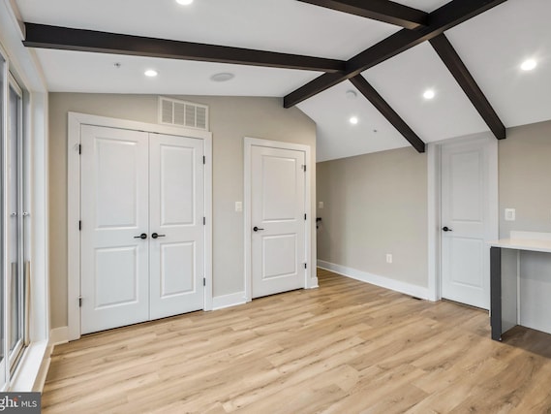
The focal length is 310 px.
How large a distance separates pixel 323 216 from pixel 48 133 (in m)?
4.17

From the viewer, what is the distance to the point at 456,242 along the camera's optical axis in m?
3.72

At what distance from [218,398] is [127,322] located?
63.7 inches

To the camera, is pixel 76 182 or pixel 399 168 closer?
pixel 76 182

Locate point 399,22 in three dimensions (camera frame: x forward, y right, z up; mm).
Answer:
(2153, 876, 1297)

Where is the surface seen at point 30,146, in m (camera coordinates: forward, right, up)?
(2.47, -1.92, 0.47)

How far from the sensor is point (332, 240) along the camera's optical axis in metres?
5.44

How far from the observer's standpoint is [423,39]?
231 cm

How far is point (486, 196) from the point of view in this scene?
3.38m

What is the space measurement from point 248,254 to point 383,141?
93.9 inches

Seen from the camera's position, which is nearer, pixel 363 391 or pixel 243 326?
pixel 363 391

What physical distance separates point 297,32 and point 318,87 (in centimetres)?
111

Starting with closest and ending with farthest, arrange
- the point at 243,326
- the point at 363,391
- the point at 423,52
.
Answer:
the point at 363,391, the point at 423,52, the point at 243,326

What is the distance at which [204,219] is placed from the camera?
3545 millimetres

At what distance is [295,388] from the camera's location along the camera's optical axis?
2.06m

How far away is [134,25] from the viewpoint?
2.05 m

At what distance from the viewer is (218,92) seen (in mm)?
3494

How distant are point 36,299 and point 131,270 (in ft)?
2.53

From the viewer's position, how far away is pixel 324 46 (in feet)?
8.69

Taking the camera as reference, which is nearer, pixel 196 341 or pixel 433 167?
pixel 196 341

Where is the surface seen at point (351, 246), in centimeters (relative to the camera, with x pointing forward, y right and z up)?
(505, 125, -66)

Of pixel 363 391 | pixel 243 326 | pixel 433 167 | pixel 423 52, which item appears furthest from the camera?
pixel 433 167

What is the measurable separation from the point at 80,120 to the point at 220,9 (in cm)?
177
